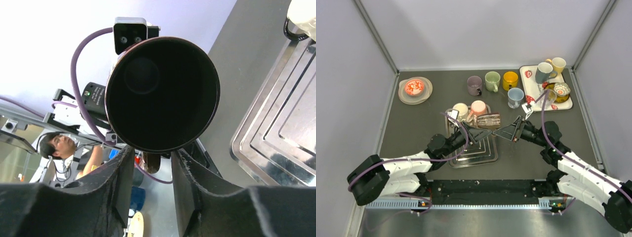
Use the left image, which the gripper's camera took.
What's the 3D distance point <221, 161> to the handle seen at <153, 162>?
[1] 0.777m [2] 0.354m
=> 2
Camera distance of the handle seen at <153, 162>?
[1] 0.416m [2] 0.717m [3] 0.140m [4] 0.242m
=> 3
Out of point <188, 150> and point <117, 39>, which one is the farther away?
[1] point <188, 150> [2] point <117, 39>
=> 1
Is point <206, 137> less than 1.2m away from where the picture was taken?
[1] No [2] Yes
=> 2
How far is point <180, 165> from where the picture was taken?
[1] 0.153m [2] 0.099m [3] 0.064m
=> 2
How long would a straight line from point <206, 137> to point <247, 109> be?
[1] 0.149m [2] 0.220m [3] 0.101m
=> 1
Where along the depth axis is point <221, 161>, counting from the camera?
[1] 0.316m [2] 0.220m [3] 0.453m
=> 3
